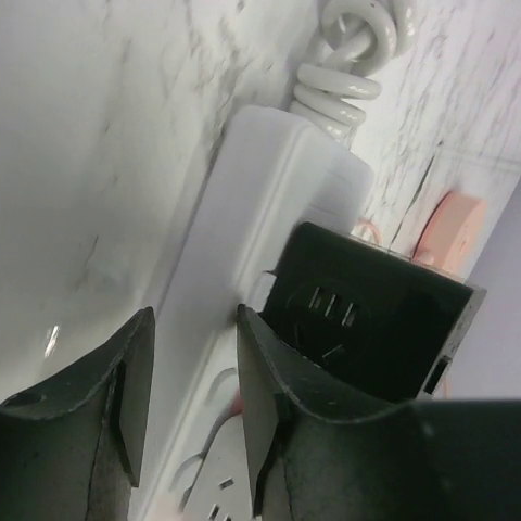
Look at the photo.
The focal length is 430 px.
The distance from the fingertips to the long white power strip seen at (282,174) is 5.7 cm.
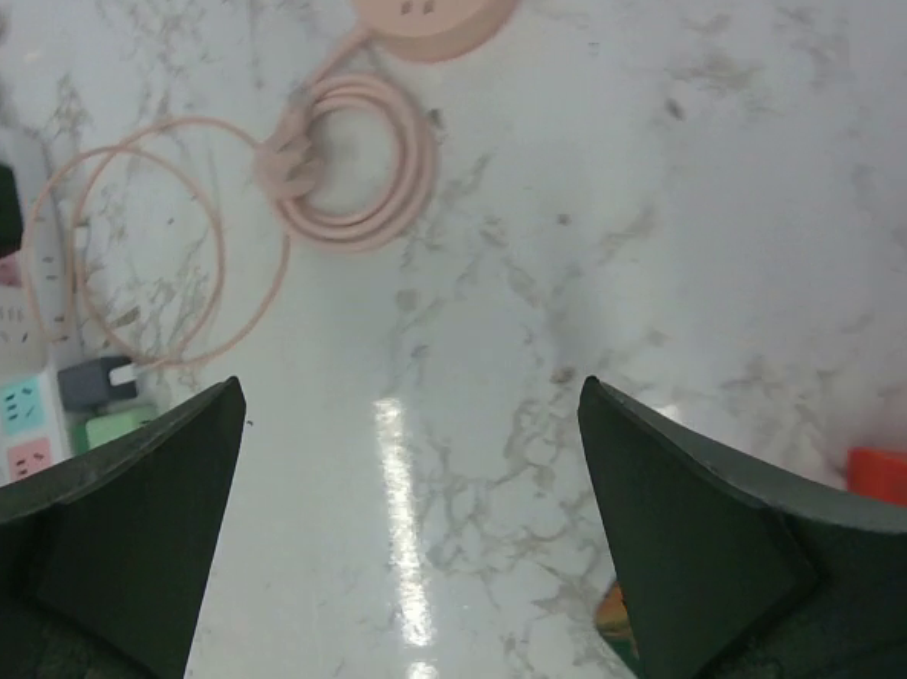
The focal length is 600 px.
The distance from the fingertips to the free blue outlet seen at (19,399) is 33.8 cm.
